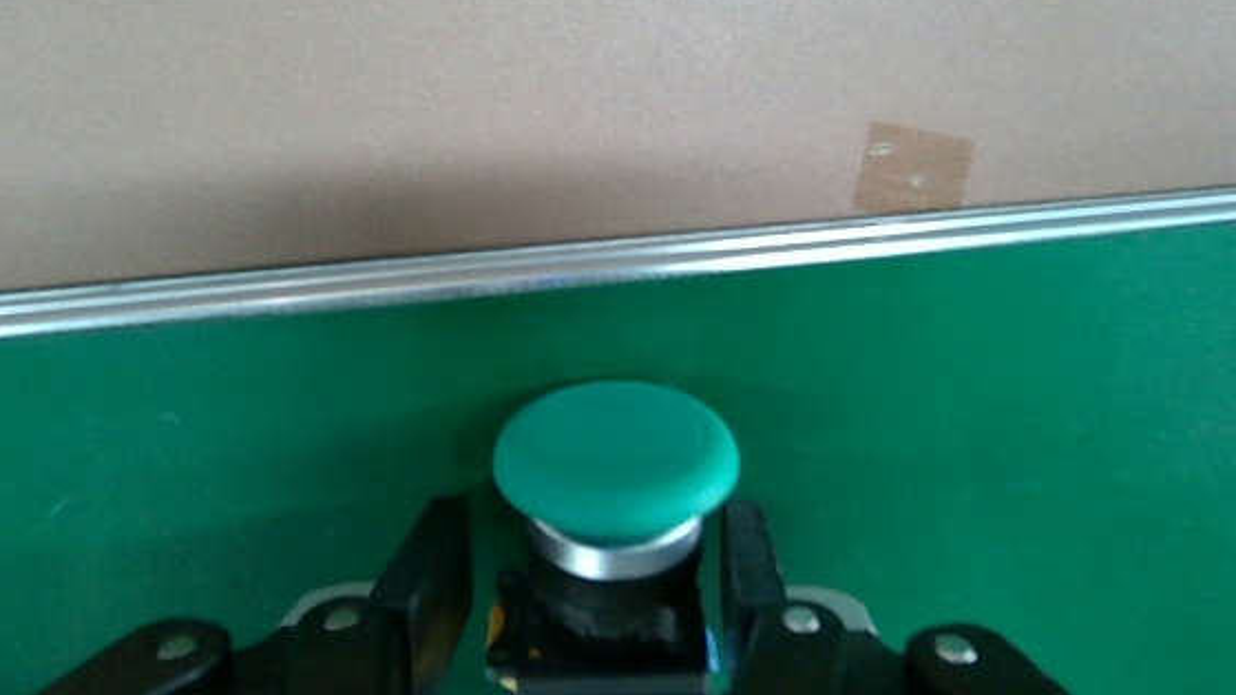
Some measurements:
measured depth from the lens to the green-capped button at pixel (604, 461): 137 millimeters.
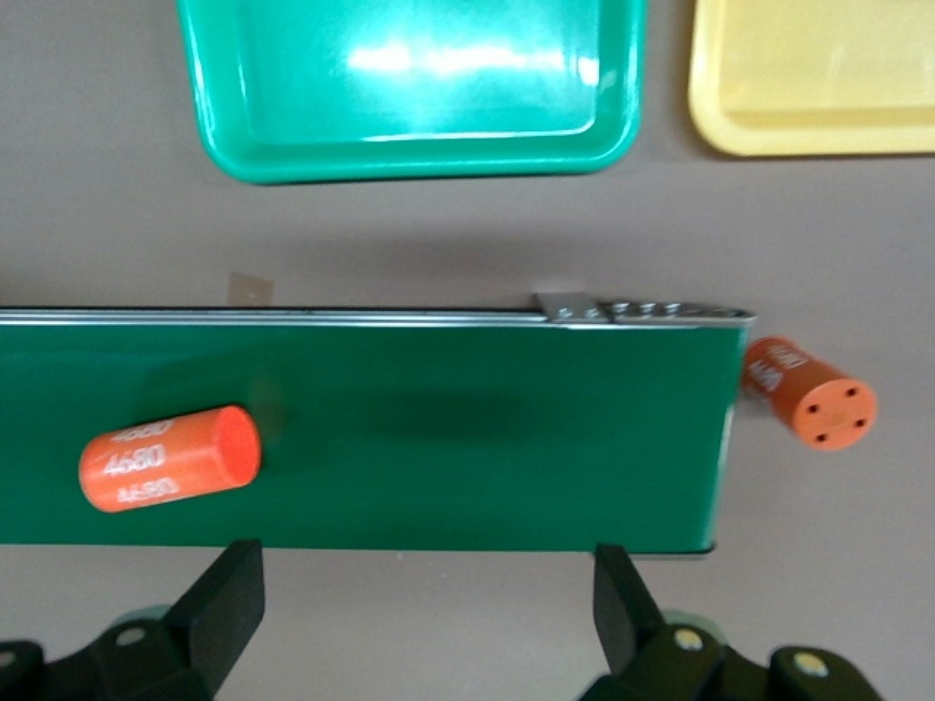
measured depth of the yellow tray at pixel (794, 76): 328 millimeters.
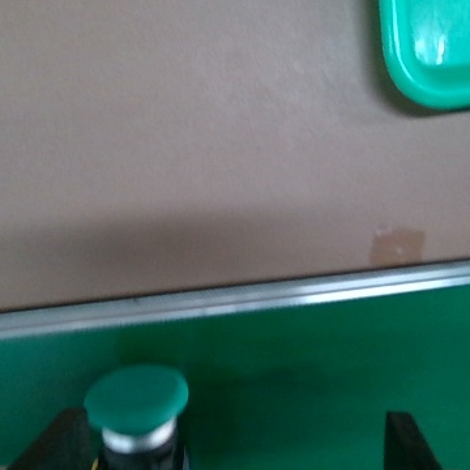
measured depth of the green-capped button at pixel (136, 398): 198 millimeters.
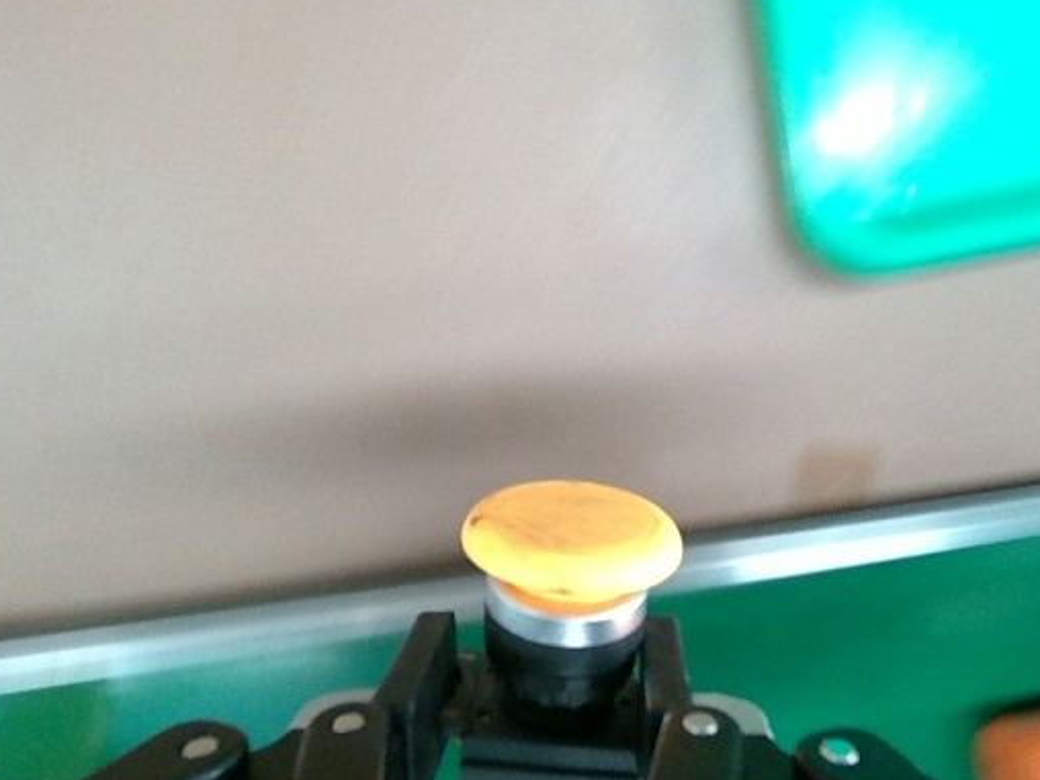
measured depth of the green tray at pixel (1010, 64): 270 millimeters.
